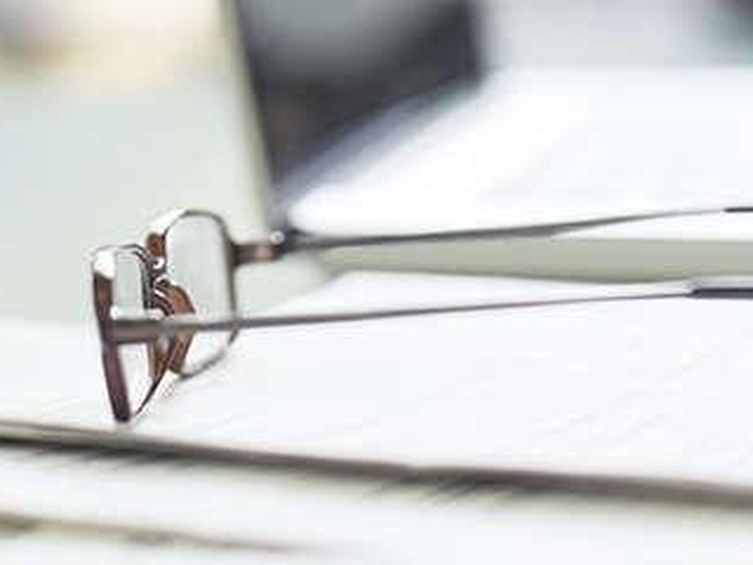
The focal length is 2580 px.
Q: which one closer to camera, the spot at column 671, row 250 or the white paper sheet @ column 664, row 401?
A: white paper sheet @ column 664, row 401
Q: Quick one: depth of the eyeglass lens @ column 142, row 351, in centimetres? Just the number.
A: 40.7
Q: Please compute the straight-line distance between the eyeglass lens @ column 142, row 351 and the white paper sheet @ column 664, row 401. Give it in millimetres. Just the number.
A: 81
